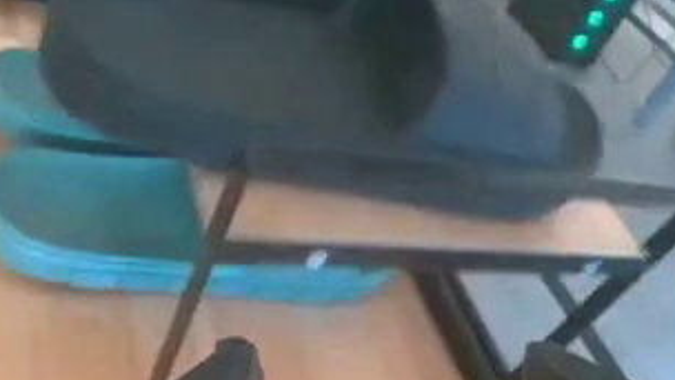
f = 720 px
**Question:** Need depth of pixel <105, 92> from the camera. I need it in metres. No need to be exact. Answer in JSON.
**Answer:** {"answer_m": 0.22}

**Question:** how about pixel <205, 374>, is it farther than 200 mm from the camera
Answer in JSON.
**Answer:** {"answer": false}

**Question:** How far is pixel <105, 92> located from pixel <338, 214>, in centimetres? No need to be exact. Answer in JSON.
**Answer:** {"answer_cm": 9}

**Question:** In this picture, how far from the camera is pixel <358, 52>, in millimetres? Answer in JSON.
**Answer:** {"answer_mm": 289}

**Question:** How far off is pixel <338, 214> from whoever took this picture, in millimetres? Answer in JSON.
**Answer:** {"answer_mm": 250}

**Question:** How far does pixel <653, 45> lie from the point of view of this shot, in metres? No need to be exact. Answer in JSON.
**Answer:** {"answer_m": 3.15}

